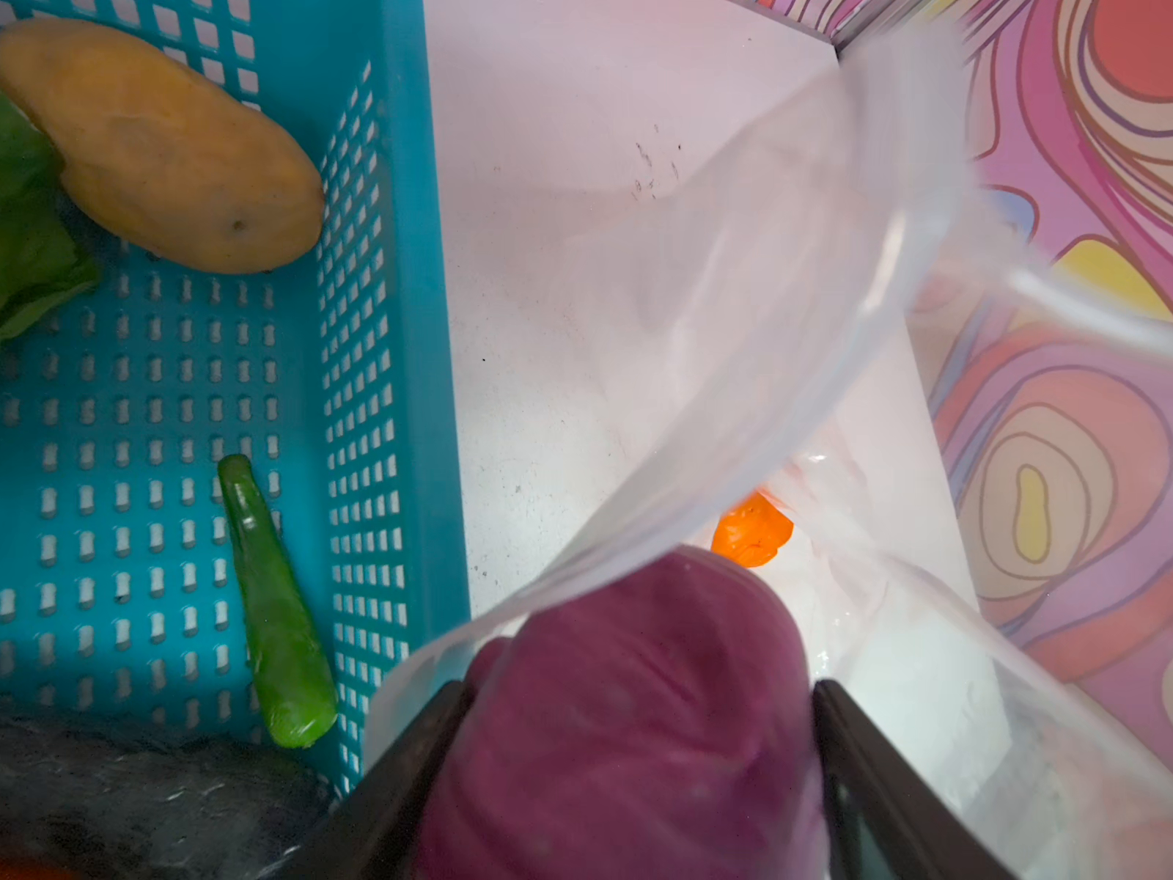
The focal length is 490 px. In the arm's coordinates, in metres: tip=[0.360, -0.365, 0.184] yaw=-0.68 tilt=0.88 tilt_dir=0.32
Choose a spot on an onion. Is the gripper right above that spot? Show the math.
Onion: pixel (616, 708)
Spot straight below the gripper: (633, 716)
Offset right in the picture ≈ -0.015 m
Offset up in the picture ≈ 0.007 m
Picture right, in the arm's axes = (cos(yaw), sin(yaw)) = (cos(-0.68), sin(-0.68)) = (0.778, -0.629)
Picture up, in the arm's axes = (-sin(yaw), cos(yaw)) = (0.629, 0.778)
Move = offset right × picture right + offset up × picture up = -0.015 × (0.778, -0.629) + 0.007 × (0.629, 0.778) = (-0.007, 0.015) m
Goal = tip + move = (0.360, -0.365) + (-0.007, 0.015) = (0.353, -0.350) m
Length of the move = √((-0.007)² + 0.015²) = 0.017 m
Lined up (within 0.02 m)? 0.017 < 0.02, so yes
